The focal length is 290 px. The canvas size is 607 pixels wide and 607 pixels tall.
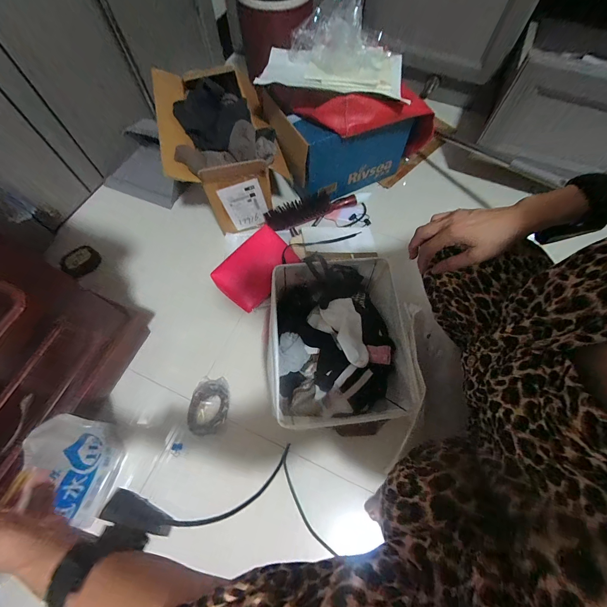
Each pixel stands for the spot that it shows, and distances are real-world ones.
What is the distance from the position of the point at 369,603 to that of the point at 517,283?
0.38 metres

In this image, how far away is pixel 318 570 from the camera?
8.64 inches

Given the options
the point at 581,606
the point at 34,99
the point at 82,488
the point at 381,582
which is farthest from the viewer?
the point at 34,99

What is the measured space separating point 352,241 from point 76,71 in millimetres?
782

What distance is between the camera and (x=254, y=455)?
22.98 inches

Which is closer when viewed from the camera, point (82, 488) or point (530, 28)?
point (82, 488)

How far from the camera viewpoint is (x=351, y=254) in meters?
0.77

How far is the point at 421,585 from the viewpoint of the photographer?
0.19 meters

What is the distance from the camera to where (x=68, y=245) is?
30.54 inches

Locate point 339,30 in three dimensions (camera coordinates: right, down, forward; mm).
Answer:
(81, -615, 655)

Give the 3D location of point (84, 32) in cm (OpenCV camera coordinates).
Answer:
(-49.5, -61.2, 65.6)

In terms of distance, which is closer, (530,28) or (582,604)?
(582,604)

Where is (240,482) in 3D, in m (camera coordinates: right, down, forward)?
(-0.122, 0.344, 0.558)

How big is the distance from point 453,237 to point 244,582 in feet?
1.33

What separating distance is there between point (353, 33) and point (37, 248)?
2.962 feet

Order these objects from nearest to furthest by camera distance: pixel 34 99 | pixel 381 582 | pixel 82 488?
1. pixel 381 582
2. pixel 82 488
3. pixel 34 99

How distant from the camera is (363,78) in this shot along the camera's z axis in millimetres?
697

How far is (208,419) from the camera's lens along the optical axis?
0.60 meters

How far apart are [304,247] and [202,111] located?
1.282ft

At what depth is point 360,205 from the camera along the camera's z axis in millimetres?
849

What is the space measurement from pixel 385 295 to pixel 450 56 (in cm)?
96.9

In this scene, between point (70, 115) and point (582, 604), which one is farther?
point (70, 115)

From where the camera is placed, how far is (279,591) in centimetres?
20.6
